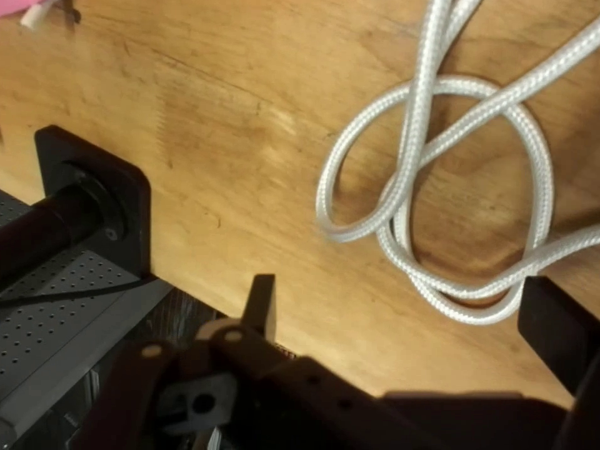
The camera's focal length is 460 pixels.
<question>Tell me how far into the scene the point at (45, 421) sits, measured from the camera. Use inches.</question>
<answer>That's 33.7in.</answer>
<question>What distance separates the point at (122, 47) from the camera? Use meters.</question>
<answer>The depth is 0.216m.</answer>
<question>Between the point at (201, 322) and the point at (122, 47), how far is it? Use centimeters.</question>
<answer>Just about 147.3cm.</answer>
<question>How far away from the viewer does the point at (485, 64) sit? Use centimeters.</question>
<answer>I'd estimate 15.0cm.</answer>
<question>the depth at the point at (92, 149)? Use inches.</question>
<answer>Roughly 10.3in.</answer>
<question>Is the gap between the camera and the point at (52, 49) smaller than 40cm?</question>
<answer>Yes.</answer>
